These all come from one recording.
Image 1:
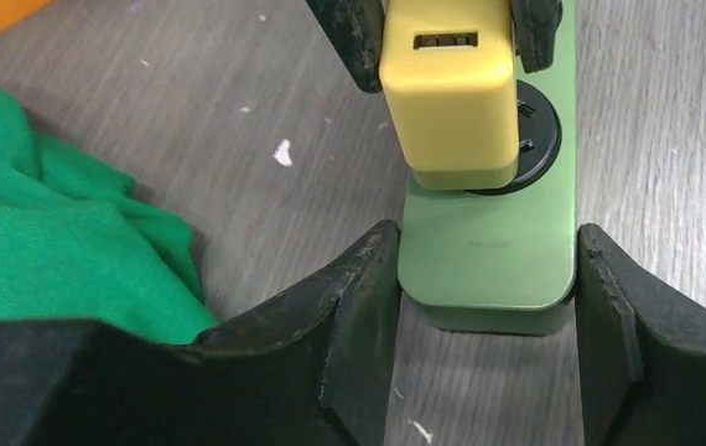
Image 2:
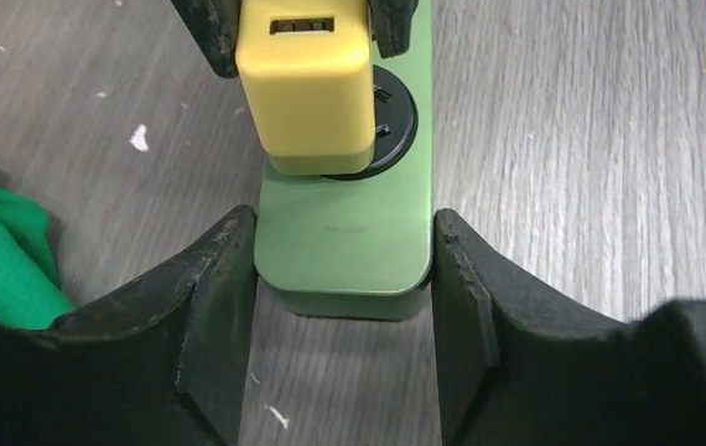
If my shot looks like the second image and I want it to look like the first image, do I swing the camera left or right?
Left.
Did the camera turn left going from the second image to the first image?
Yes.
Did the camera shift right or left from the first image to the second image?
Right.
